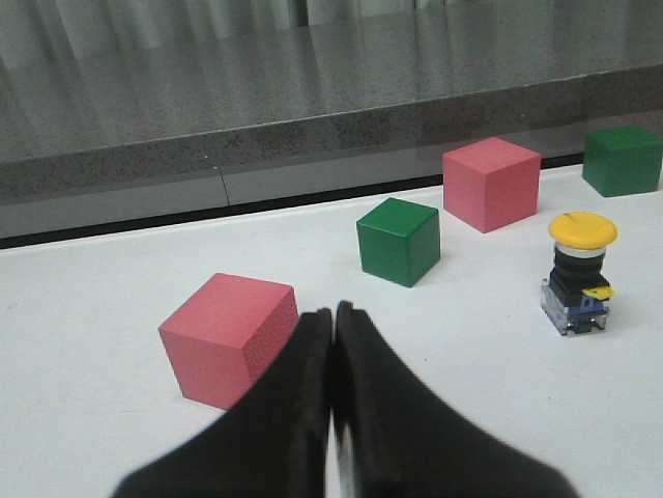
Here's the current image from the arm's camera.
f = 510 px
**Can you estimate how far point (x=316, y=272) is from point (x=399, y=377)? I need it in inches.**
13.9

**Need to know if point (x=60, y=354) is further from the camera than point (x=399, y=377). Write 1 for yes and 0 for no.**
1

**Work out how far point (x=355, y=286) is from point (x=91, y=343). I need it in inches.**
8.3

